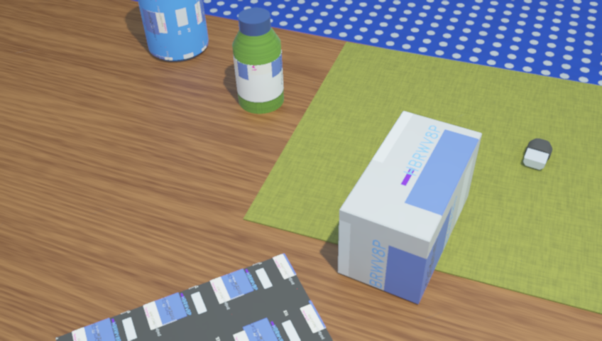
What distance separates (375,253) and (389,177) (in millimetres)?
56

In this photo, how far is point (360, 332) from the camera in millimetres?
444

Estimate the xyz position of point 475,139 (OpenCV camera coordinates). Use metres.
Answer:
(0.135, -0.024, 0.481)

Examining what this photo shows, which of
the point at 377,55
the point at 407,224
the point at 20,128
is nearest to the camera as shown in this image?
the point at 407,224

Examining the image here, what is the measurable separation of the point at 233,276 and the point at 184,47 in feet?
1.05

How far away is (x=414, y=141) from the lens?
48.1 cm

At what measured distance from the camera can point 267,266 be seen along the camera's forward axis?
47.0 cm

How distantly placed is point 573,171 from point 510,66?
1.35 m

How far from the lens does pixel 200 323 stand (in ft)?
1.43

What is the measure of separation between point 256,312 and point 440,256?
0.15 m

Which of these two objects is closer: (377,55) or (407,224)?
(407,224)

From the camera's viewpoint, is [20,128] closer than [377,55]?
Yes

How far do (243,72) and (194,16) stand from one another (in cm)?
11.9

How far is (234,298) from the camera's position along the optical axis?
450 millimetres

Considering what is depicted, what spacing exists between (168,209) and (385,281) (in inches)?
7.81

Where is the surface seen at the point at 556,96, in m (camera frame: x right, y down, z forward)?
(0.260, -0.076, 0.636)

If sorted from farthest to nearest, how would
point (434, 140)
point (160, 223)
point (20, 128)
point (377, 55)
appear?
point (377, 55) > point (20, 128) > point (160, 223) > point (434, 140)

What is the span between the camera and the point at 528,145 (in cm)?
56.5

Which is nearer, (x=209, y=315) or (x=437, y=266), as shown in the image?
(x=209, y=315)

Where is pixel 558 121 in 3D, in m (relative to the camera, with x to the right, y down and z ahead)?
(0.250, -0.047, 0.607)

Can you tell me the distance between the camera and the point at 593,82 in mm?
1748

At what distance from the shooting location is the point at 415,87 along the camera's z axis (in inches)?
25.72

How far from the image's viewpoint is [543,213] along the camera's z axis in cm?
52.0
